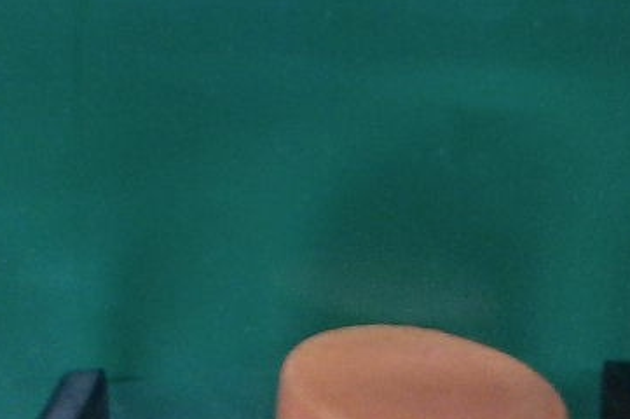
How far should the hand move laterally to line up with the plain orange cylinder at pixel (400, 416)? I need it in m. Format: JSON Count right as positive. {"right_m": 0.006}
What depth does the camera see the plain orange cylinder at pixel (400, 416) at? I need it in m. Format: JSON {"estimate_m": 0.128}
